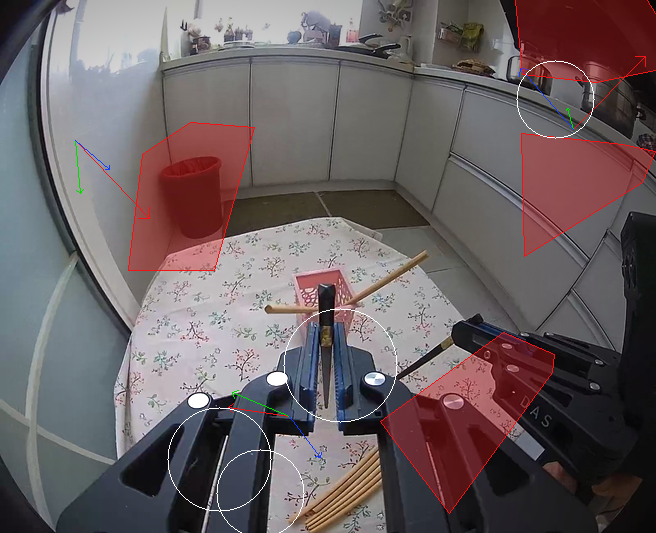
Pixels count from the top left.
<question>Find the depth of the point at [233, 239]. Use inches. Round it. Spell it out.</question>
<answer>Twenty-two inches.</answer>
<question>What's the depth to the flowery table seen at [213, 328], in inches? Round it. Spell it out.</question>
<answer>Fifteen inches.</answer>
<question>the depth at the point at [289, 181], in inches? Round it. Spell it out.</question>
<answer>Forty-nine inches.</answer>
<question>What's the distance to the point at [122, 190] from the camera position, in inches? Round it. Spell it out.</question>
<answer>Twenty-one inches.</answer>
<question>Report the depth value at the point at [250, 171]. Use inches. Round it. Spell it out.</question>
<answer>Forty-five inches.</answer>
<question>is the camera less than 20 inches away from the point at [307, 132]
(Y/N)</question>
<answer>N.</answer>
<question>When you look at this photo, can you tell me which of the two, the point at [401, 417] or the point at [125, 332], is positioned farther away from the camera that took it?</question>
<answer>The point at [125, 332].</answer>
